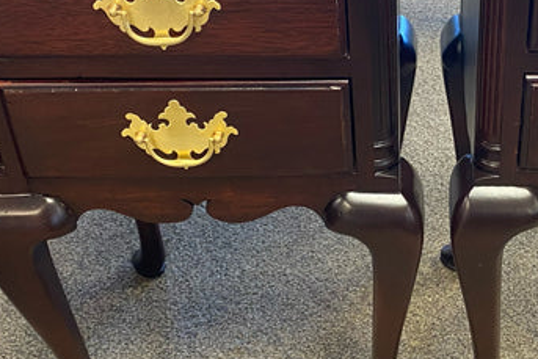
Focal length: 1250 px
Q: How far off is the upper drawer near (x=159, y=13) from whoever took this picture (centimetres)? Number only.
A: 112.1
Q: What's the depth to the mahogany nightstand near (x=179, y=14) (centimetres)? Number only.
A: 112.0
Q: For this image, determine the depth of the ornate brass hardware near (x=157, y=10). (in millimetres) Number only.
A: 1119
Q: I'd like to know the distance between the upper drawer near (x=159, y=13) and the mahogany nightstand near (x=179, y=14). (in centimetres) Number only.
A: 1.9
